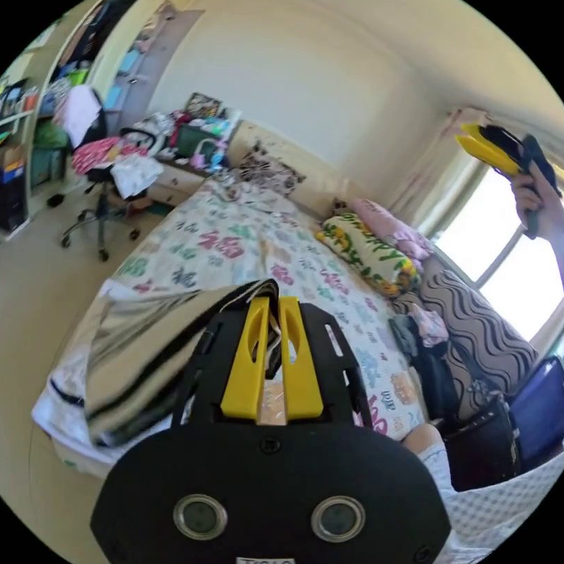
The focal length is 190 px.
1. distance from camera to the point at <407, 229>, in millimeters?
1692 millimeters
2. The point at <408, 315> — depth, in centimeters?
130.6 centimeters
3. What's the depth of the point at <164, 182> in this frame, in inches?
67.1 inches
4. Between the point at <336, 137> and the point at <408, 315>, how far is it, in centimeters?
246.7 centimeters
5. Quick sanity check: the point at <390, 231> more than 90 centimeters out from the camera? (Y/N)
Y
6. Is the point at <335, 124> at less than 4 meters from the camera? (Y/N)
Y
